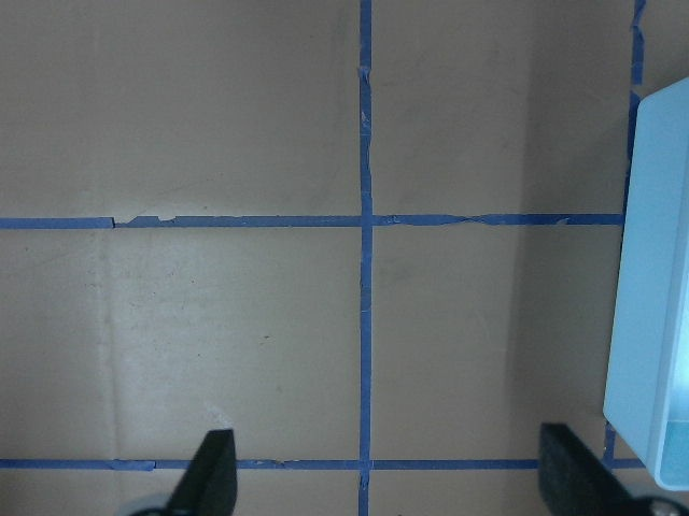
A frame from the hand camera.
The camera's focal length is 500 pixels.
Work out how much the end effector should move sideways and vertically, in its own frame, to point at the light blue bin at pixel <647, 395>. 22.7 centimetres to the right; 7.7 centimetres down
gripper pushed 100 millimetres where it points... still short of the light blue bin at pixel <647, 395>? yes
